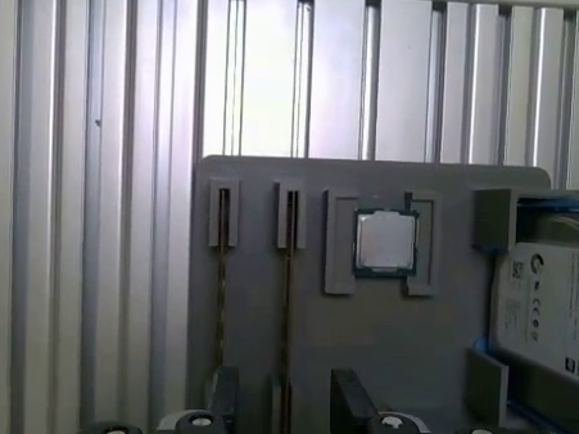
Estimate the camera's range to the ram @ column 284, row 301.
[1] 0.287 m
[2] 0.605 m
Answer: 1
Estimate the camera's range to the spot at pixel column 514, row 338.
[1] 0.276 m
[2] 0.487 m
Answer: 1
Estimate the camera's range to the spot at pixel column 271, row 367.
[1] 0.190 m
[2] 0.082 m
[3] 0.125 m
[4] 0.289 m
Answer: 4
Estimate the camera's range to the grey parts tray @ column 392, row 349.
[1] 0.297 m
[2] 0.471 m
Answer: 1
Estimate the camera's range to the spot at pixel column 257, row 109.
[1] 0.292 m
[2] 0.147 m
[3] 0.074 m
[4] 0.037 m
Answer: 1
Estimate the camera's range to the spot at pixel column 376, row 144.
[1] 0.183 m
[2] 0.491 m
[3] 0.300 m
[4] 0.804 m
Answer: 3
